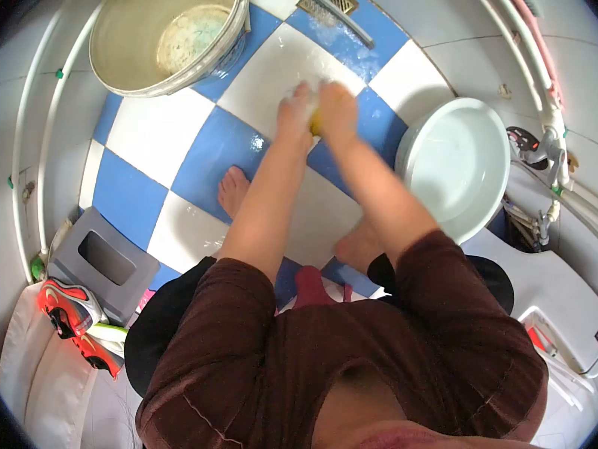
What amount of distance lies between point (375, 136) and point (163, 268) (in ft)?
2.36

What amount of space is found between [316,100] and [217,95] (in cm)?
25.8

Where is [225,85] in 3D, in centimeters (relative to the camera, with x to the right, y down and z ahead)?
(-16.5, -30.6, 42.3)

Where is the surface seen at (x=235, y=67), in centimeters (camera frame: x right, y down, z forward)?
(-14.0, -33.8, 40.0)

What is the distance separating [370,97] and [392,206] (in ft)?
1.06

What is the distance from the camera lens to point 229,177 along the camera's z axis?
516 millimetres

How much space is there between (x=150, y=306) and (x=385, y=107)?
647 mm

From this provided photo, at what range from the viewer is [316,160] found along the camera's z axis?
519 mm

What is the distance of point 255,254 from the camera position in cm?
32.4

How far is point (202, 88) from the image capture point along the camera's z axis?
0.42m

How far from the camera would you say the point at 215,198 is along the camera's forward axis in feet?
1.79

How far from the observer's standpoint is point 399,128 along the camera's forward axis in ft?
1.68

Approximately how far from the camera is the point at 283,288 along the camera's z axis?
0.66 m

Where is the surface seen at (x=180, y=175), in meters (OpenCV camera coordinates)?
(-0.299, -0.123, 0.517)

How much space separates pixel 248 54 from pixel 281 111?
0.22m

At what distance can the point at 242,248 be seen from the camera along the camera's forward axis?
32.1 centimetres

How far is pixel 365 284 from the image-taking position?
784 mm
